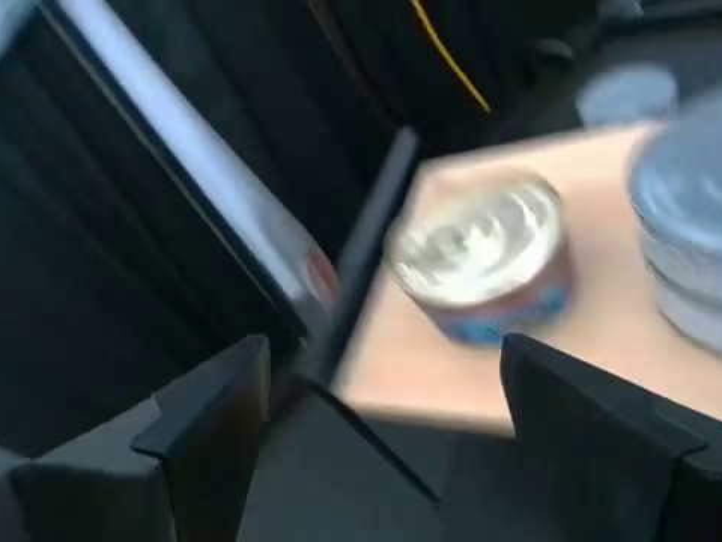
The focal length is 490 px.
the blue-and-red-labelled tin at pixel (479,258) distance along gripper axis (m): 0.119
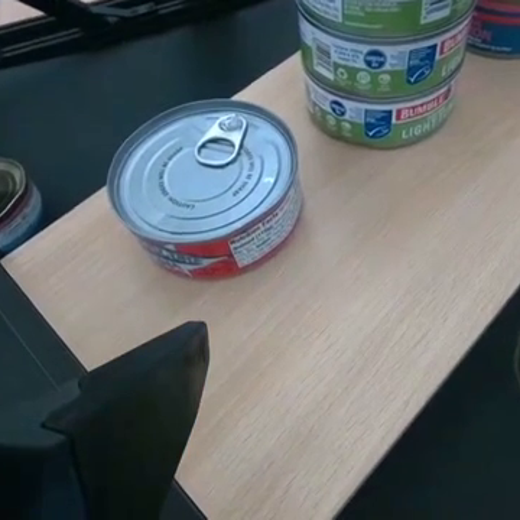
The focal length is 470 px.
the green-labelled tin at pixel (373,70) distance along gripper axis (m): 0.130
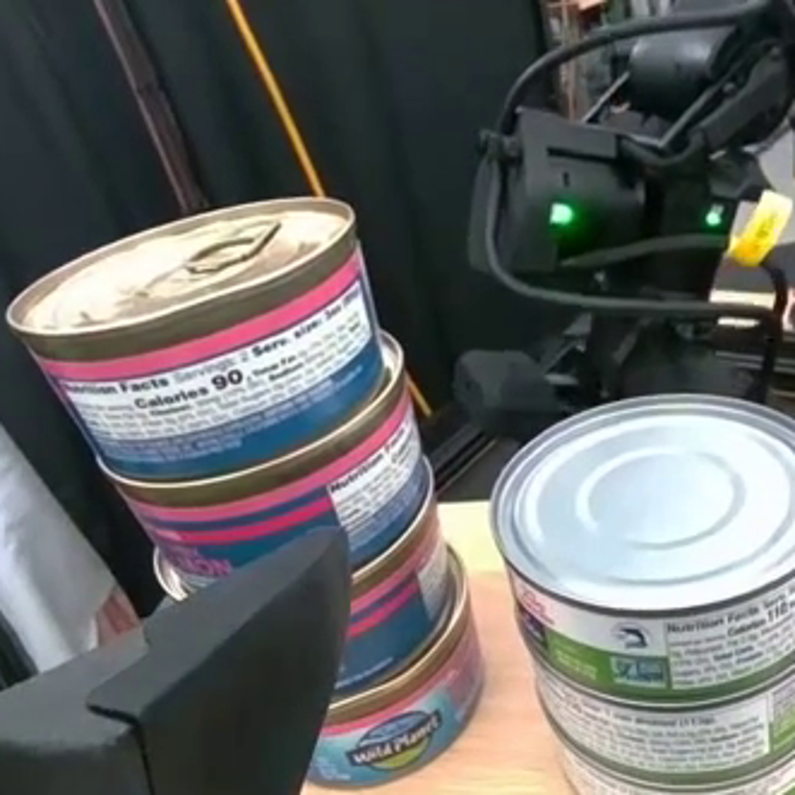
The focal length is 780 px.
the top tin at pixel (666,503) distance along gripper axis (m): 0.084
